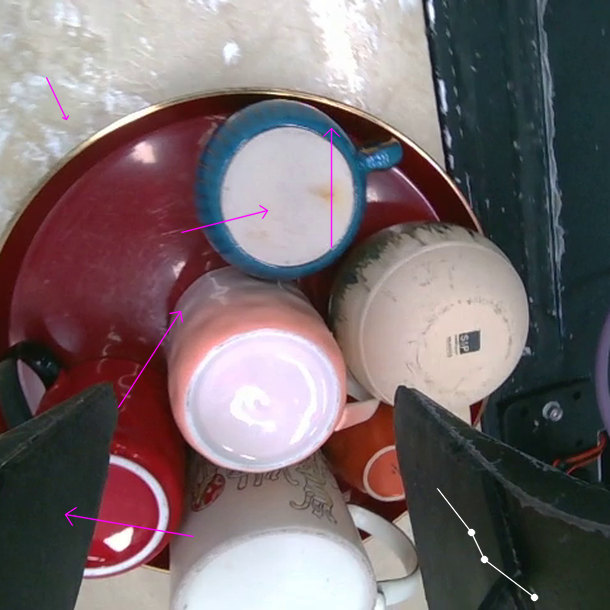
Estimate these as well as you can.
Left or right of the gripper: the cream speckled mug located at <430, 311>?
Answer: right
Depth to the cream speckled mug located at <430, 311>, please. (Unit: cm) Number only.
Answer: 24.9
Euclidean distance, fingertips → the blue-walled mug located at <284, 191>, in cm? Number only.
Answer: 12.4
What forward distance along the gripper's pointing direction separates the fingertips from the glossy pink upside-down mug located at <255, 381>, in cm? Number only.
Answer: 5.5
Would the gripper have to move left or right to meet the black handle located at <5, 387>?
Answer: left
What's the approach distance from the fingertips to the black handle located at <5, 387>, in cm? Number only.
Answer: 6.7
